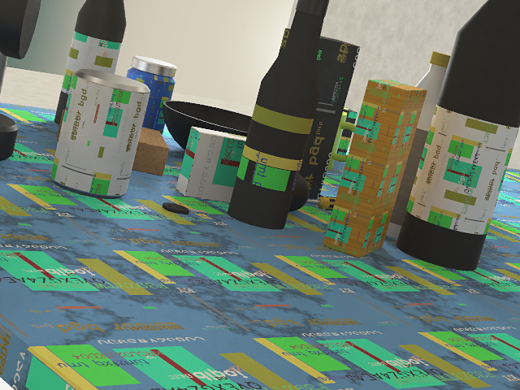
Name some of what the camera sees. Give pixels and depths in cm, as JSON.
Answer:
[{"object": "key", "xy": [181, 209], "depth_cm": 109.8}, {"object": "can", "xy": [99, 134], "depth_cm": 104.8}]

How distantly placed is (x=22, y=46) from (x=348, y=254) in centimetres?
37.5

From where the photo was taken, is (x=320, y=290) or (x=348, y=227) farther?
(x=348, y=227)

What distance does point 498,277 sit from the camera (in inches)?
46.56

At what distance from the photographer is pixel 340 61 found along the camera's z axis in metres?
1.307

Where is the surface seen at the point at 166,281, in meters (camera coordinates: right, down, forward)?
(-0.070, 0.065, 0.859)

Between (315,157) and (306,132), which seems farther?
(315,157)

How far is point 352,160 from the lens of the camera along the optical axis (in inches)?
43.11

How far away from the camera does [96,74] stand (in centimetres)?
106.9

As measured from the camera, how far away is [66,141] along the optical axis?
3.480 ft

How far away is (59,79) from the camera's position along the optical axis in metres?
6.349

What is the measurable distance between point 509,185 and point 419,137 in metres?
0.764

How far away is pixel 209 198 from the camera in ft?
3.896

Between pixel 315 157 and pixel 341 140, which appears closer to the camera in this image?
pixel 315 157

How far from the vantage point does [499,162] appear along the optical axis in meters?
1.152

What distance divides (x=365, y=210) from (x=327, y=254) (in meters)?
0.057

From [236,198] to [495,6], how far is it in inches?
12.74

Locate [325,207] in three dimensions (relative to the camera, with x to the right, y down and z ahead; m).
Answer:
(0.074, 0.014, 1.293)
